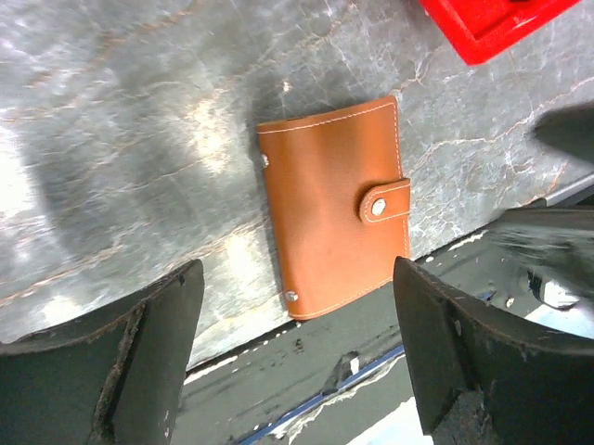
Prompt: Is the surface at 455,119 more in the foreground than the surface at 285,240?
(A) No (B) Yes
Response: (A)

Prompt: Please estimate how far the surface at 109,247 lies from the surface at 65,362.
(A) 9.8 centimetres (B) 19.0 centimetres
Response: (A)

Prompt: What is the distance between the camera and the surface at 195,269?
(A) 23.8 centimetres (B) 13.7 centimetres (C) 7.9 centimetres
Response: (B)

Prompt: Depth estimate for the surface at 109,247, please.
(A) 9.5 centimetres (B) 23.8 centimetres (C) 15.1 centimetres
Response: (C)

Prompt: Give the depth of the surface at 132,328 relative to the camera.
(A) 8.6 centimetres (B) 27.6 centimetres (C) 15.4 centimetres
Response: (A)

